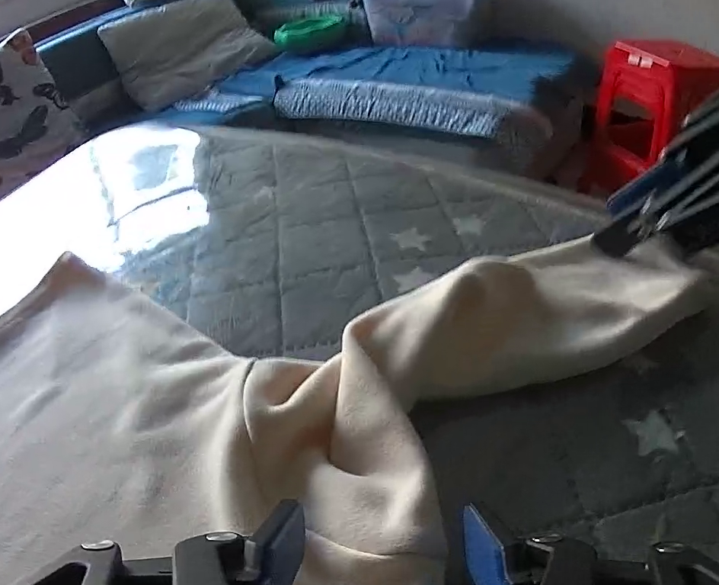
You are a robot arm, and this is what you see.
farther from camera (the red stool at (656, 91) vs the surface at (717, 391)): The red stool at (656, 91).
farther from camera (the quilted star mat at (305, 236) vs the surface at (289, 355)): The quilted star mat at (305, 236).
farther from camera (the surface at (286, 157) vs the surface at (595, 364)): The surface at (286, 157).
